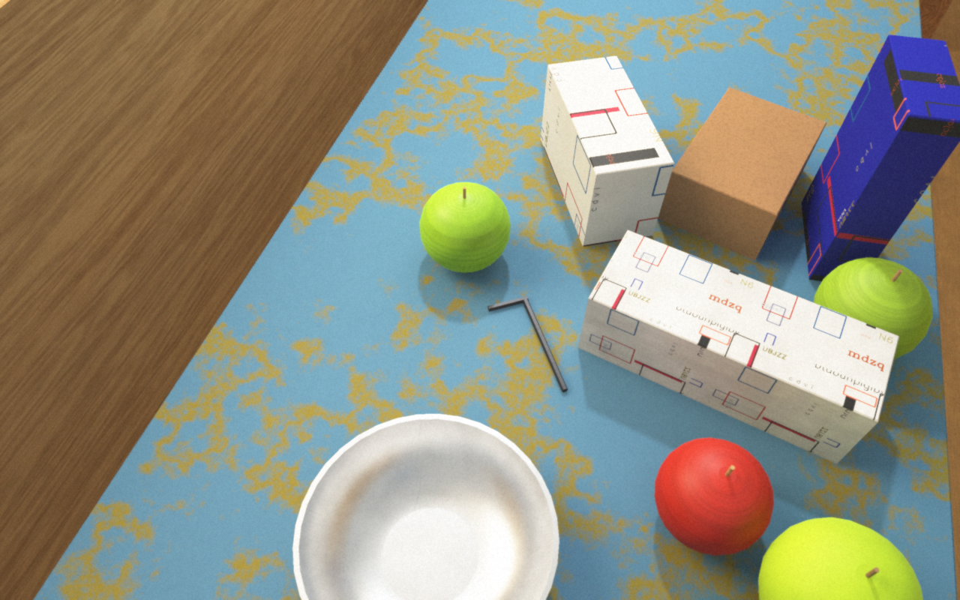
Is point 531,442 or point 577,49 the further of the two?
point 577,49

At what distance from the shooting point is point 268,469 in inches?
18.82

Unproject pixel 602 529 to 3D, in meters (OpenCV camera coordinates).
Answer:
(0.077, 0.144, 0.456)

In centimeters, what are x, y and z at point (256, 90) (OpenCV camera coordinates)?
(-24.3, -22.9, 78.9)

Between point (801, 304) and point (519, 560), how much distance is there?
250 mm

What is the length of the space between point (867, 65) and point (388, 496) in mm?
648

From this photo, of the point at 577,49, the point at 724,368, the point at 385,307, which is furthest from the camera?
the point at 577,49

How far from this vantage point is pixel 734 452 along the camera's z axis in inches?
16.66

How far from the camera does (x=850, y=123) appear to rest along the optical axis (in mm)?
539

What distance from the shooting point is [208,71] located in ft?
2.29

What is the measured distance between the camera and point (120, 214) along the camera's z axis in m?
0.63

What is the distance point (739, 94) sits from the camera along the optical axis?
2.055 ft

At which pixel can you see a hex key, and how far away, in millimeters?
(538,334), 538 millimeters

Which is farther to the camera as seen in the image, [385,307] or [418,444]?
[385,307]

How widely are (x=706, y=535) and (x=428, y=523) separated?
0.17 meters

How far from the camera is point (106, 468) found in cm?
70.4

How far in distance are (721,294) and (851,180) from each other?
5.33 inches

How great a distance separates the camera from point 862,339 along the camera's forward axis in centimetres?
46.7
